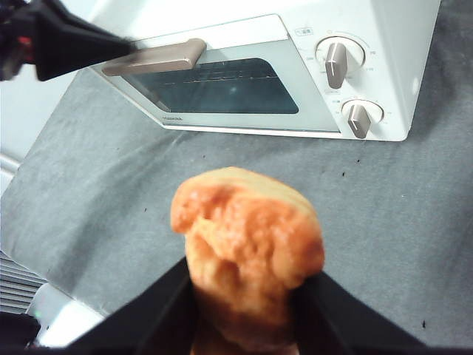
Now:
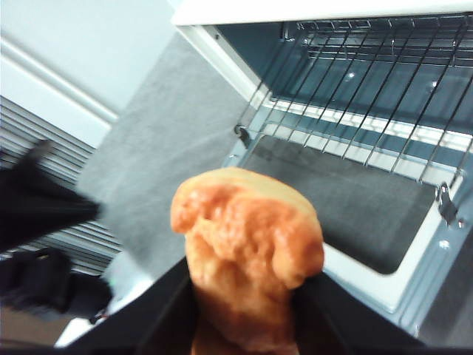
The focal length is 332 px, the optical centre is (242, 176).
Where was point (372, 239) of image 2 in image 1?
hidden
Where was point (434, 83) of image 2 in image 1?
hidden
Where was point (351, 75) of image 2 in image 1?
[232, 85]
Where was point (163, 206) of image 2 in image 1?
[83, 230]
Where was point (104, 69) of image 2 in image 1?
[3, 118]
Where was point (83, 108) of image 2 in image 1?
out of view
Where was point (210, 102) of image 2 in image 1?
[118, 127]
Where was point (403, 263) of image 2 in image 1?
hidden
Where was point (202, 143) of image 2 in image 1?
[115, 164]
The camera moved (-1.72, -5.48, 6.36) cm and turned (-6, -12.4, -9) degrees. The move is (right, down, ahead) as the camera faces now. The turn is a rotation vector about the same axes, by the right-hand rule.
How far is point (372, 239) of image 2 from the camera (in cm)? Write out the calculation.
Match in image 1: hidden, so can't triangulate
Depth ≈ 33.3 cm
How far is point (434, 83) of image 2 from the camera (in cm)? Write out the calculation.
Match in image 1: hidden, so can't triangulate
Depth ≈ 33.8 cm
